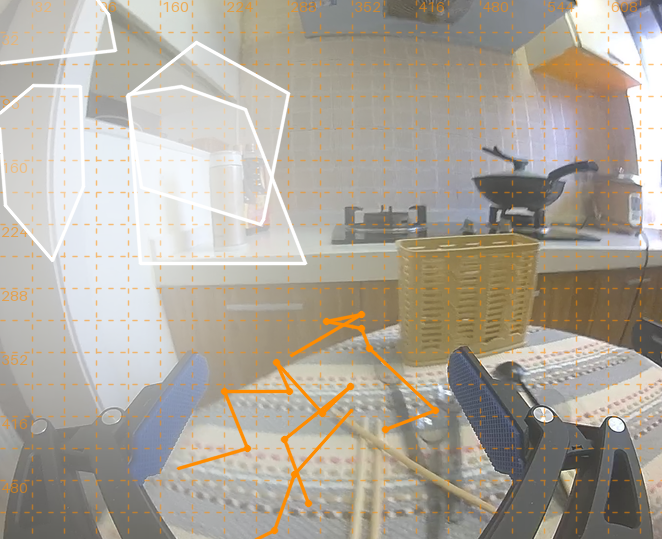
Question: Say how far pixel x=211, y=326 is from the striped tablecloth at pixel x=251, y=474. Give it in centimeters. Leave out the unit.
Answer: 39.3

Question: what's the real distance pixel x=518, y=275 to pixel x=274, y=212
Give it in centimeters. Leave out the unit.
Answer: 90.9

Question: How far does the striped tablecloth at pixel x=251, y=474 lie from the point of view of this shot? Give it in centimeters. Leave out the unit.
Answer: 20.2

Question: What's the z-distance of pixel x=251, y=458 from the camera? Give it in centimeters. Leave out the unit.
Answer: 21.9

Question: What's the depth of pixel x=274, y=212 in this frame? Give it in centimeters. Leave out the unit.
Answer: 108.2

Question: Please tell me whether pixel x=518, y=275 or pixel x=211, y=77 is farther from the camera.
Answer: pixel x=211, y=77

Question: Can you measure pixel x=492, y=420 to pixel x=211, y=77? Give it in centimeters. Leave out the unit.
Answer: 100.0

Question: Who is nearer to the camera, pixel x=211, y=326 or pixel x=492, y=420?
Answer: pixel x=492, y=420

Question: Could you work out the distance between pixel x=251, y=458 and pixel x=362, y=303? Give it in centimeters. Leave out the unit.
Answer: 35.4

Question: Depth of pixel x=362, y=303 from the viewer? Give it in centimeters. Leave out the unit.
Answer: 53.3

